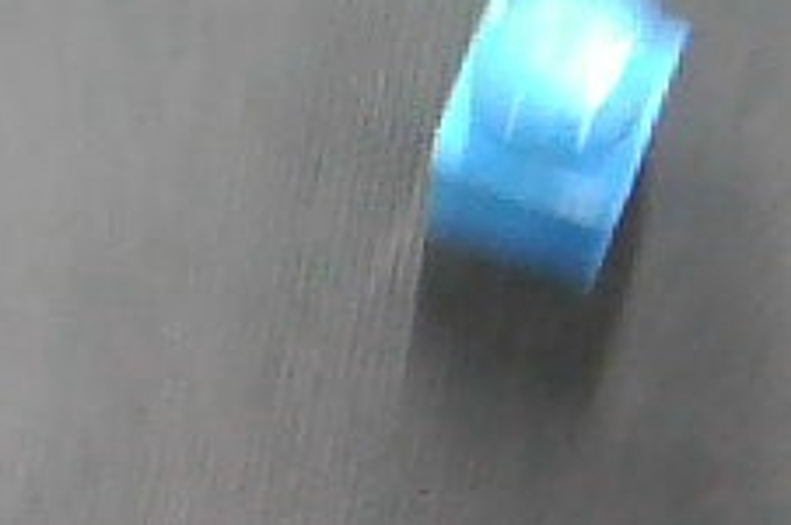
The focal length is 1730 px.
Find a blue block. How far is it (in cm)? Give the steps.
Pixel: (561, 85)
Edge pixels: (459, 78), (650, 146)
Size in the image = sqrt((650 - 459)^2 + (146 - 78)^2) = 203 px
True size ≈ 3.1 cm
Depth = focal length * true size / size in the image = 1730 * 3.1 / 203 = 26.4 cm
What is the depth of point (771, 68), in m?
0.30
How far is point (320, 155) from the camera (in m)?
0.31
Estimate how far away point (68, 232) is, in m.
0.31
